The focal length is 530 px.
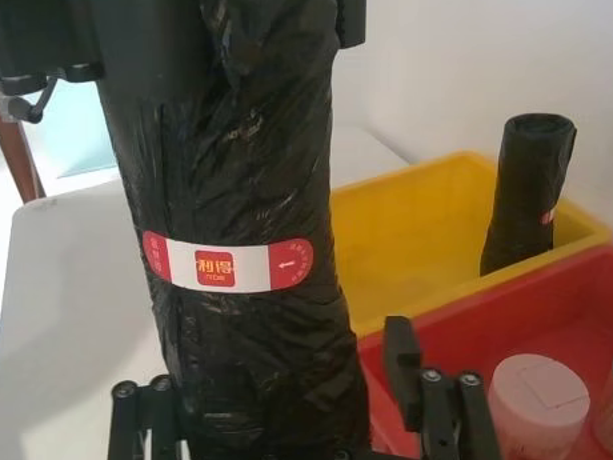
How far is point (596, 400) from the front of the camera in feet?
1.225

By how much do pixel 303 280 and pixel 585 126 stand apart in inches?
16.03

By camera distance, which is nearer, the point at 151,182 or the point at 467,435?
the point at 151,182

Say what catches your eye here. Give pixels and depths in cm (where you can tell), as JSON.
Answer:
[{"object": "red-and-white label band", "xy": [228, 263]}, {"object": "table", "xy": [64, 348], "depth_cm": 45.9}]

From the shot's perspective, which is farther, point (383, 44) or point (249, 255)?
point (383, 44)

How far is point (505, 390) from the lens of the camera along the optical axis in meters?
0.293

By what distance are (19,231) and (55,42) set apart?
615mm

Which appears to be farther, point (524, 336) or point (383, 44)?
point (383, 44)

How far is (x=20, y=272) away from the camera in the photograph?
0.550 meters

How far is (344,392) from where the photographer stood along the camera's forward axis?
135 mm

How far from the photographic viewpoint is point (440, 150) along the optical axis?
2.038ft

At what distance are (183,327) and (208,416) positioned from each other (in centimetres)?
2.5

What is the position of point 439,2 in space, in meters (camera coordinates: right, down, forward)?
(0.137, -0.237, 0.556)

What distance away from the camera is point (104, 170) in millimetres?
2393

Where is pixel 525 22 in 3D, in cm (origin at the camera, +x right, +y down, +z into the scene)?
(18.7, -17.8, 46.2)

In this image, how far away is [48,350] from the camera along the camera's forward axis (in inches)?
18.05

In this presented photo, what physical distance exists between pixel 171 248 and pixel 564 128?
349 mm

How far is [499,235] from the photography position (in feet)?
1.394
